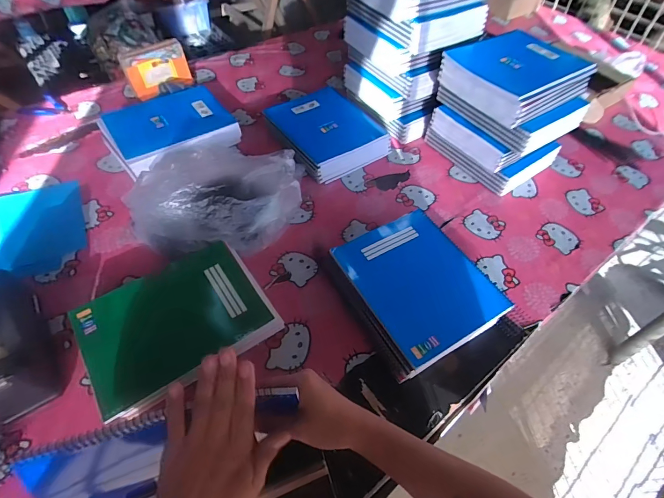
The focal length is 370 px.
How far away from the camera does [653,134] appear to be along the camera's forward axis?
97.9 cm

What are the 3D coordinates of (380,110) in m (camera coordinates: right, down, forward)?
(0.128, -0.353, 0.942)

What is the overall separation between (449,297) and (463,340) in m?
0.077

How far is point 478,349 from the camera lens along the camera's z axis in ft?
1.982

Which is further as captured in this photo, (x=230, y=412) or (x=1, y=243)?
(x=1, y=243)

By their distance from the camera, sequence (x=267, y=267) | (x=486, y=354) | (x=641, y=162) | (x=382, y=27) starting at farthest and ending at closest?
(x=641, y=162) → (x=382, y=27) → (x=267, y=267) → (x=486, y=354)

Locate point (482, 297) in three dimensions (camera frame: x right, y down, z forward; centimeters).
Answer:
(25.0, 8.1, 59.1)

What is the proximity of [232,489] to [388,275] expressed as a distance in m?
0.379

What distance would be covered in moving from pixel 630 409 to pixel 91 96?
7.221 ft

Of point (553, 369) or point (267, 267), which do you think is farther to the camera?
point (553, 369)

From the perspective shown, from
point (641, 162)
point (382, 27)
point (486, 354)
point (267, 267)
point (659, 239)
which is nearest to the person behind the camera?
point (486, 354)

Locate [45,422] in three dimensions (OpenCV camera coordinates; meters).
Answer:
(-0.401, 0.246, 0.572)

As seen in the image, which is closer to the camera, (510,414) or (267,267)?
(267,267)

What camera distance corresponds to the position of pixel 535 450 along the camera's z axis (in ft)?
4.326

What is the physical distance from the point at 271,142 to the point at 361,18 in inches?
14.21

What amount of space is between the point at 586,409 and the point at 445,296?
4.224 feet

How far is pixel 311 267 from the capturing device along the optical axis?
0.718 m

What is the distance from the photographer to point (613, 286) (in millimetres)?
1758

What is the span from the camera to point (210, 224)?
65.0cm

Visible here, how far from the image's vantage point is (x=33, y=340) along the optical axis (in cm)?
59.8

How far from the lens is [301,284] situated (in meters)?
0.698

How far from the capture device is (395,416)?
0.544m

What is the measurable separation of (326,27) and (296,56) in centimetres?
28.3
